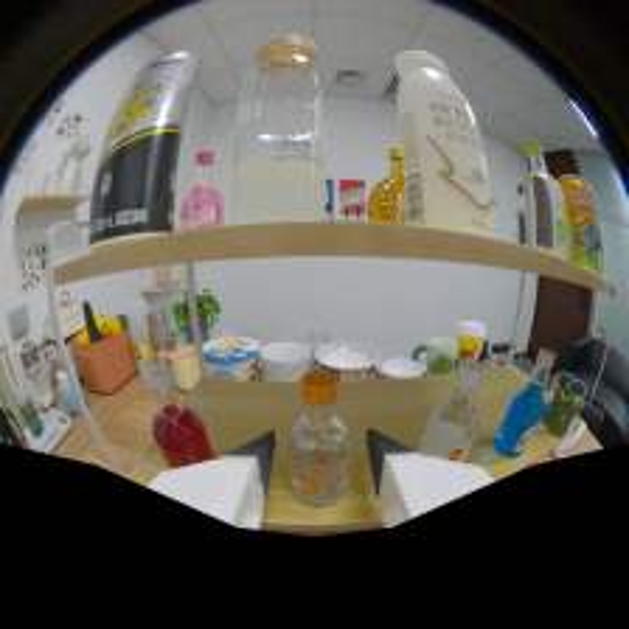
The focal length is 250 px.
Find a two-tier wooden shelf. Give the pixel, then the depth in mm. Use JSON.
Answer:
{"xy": [324, 242], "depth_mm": 73}

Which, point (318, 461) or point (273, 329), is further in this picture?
point (273, 329)

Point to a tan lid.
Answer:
(287,54)

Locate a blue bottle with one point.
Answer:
[520, 416]

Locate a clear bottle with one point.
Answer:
(453, 422)

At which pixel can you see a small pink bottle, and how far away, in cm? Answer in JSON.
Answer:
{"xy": [203, 197], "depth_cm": 18.5}

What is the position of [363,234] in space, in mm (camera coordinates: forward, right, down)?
(72, 15, -25)

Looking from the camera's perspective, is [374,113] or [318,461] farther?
[374,113]

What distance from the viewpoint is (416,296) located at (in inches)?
78.12

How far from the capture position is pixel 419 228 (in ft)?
0.23

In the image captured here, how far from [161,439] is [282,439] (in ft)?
0.37

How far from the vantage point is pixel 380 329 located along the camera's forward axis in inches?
81.01

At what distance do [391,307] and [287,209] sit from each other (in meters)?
2.02

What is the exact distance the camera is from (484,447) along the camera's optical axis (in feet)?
0.52

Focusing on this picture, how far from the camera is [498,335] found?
2.12 meters

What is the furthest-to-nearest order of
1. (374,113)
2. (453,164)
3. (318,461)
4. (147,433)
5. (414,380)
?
1. (374,113)
2. (147,433)
3. (414,380)
4. (318,461)
5. (453,164)

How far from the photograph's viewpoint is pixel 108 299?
0.81 meters

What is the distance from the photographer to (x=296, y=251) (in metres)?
0.07

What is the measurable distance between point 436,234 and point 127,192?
132 millimetres

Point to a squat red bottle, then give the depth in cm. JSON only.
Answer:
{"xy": [181, 436], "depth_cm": 12.0}

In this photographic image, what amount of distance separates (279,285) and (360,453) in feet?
5.98

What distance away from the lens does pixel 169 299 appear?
54.58 inches

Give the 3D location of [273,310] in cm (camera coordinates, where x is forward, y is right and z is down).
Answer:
(199.4, -33.5, -4.9)
